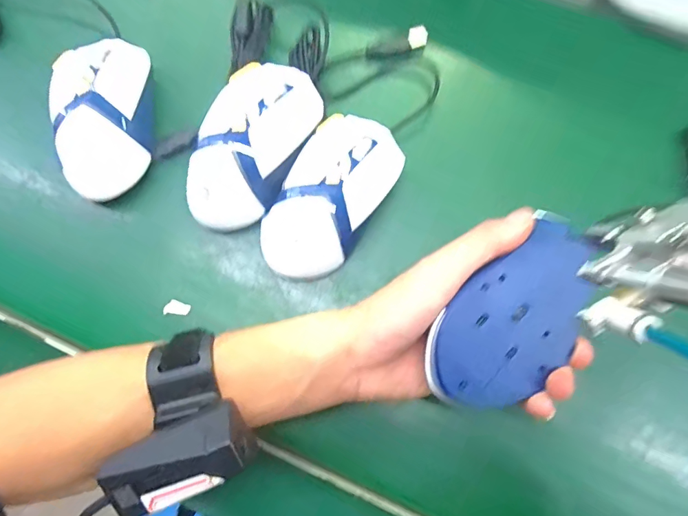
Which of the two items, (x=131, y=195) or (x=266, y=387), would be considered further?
(x=131, y=195)

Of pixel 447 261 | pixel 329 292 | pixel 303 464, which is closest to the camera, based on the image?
pixel 447 261

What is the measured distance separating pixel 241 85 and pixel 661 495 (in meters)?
0.38

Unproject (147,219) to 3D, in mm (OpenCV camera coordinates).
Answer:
(-147, -29, 324)

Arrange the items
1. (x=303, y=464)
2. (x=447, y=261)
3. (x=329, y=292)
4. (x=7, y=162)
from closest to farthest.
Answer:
(x=447, y=261) < (x=303, y=464) < (x=329, y=292) < (x=7, y=162)

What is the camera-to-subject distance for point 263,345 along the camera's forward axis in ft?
0.81

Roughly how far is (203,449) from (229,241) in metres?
0.15

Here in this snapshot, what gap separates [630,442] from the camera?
0.998 feet

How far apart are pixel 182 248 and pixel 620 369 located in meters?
0.33

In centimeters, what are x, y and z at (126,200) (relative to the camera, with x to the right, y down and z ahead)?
(-16.4, -4.3, 32.6)

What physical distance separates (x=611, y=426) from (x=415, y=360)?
171 millimetres

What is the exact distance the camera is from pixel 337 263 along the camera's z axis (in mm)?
306

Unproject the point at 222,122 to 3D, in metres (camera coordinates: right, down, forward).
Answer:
(-0.081, -0.090, 0.290)

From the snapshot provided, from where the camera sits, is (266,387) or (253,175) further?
(253,175)

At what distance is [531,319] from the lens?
0.792ft

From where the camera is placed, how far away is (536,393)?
0.798 feet

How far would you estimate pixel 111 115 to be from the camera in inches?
12.10

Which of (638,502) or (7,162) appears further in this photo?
(7,162)

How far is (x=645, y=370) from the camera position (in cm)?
31.9

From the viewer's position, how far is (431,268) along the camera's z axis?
0.784ft

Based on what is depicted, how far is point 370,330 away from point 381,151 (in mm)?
132

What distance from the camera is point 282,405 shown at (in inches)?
9.75

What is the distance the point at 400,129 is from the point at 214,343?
0.21 m
